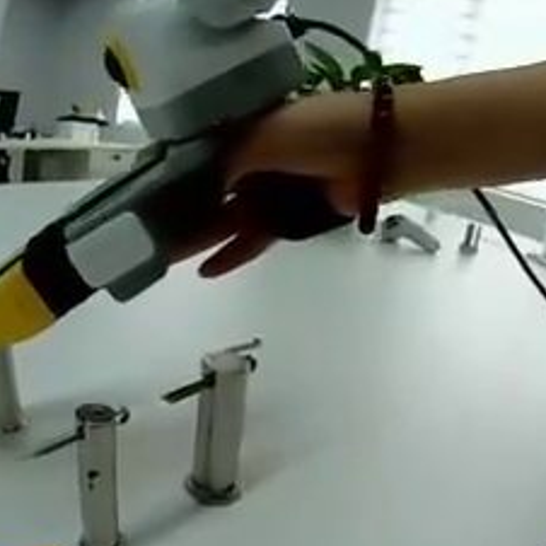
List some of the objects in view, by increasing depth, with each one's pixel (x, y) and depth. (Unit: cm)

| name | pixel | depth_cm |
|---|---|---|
| metal cylinder | [213, 479] | 21.3 |
| white cabinet | [107, 163] | 310.2 |

